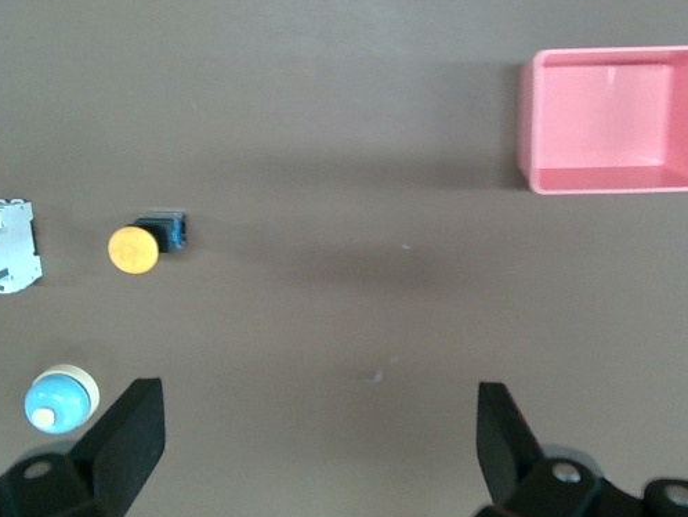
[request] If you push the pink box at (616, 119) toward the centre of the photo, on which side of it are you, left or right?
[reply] Right
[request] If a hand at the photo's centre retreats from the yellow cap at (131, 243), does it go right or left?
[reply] Right
